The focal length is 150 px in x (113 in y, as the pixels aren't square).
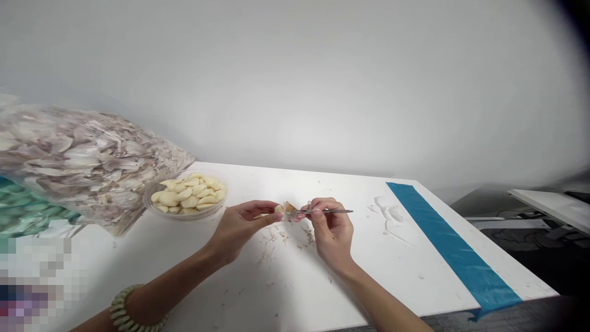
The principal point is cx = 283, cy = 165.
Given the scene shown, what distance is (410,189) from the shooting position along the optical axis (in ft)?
1.713

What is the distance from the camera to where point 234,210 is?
0.220 metres

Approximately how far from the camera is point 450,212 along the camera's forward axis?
1.527ft

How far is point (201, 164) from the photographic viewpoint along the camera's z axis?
1.382 feet

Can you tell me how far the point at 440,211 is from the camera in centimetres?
45.8

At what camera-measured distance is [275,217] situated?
0.719ft

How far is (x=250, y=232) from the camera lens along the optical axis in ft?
0.635

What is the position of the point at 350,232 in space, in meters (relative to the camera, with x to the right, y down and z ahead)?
(0.089, 0.118, 0.194)

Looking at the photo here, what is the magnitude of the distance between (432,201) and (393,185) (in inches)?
5.33

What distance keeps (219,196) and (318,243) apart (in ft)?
0.624

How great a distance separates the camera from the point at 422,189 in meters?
0.542

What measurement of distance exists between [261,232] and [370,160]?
85.2 centimetres

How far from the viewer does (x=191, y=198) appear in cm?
25.0

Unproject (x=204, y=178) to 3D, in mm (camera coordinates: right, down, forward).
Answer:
(-166, 36, 306)

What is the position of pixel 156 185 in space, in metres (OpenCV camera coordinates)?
(-0.241, 0.050, 0.275)

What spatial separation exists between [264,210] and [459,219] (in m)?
0.616
